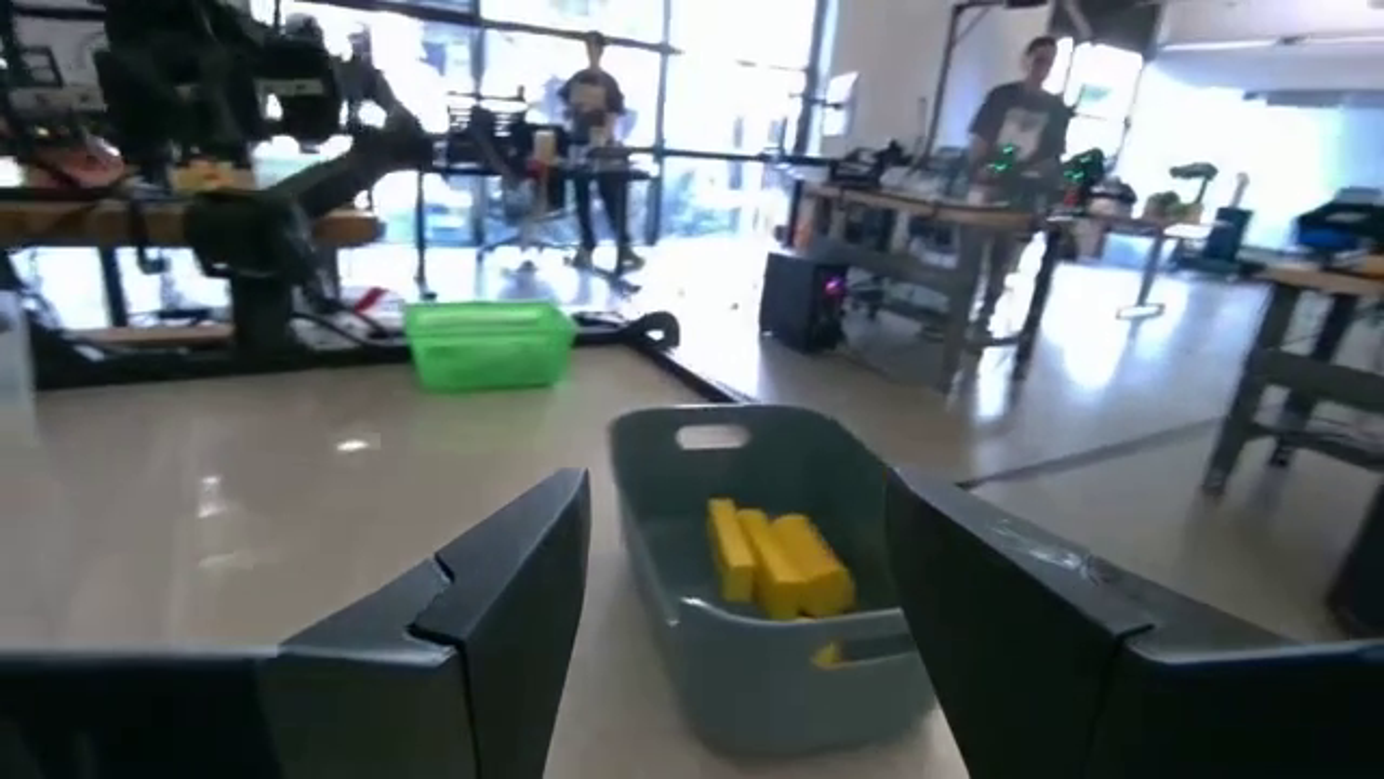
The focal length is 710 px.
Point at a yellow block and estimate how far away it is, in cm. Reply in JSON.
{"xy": [732, 555], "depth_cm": 40.2}
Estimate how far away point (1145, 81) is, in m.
4.478
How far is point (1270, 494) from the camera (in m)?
2.446
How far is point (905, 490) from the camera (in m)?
0.099
